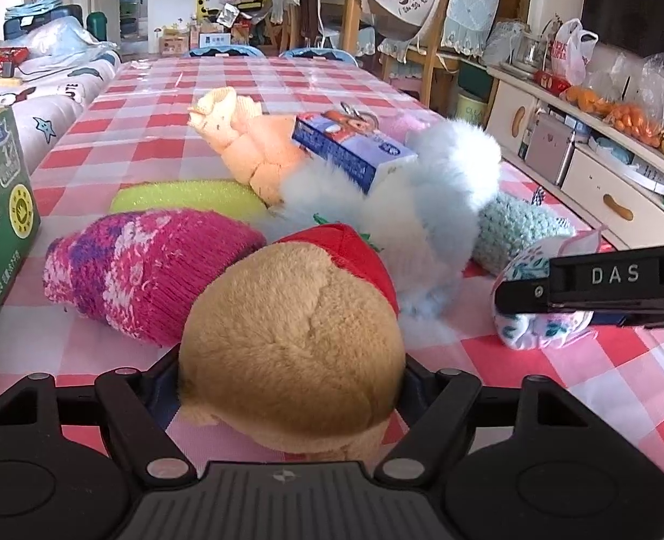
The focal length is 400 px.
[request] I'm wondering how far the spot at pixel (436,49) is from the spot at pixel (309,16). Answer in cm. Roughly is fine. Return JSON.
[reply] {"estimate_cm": 74}
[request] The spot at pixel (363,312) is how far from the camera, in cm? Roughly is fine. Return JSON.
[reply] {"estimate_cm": 11}
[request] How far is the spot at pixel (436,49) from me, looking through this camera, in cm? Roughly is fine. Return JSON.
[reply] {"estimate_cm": 162}
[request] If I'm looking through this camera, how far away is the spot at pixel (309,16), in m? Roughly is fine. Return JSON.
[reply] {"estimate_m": 1.85}
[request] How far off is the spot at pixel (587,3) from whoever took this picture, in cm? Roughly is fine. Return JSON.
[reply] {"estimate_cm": 103}
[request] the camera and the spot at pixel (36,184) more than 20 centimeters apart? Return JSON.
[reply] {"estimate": true}
